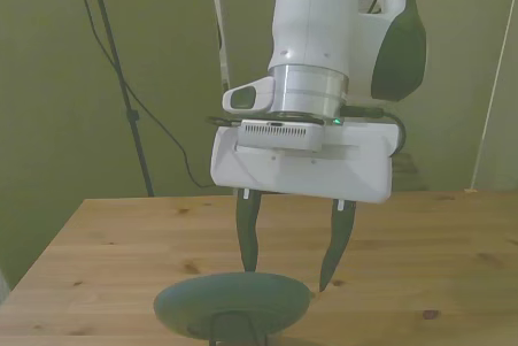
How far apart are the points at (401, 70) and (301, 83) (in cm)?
13.8
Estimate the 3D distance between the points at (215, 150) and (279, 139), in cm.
7.6
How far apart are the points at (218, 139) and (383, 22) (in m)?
0.230
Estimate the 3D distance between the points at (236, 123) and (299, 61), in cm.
9.6
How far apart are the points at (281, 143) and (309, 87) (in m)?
0.067
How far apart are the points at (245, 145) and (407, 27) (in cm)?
22.5
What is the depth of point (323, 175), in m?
0.459
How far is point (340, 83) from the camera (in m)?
0.455
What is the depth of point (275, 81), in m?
0.453
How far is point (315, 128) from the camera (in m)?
0.458
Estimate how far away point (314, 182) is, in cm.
46.3
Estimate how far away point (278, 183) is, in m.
0.479
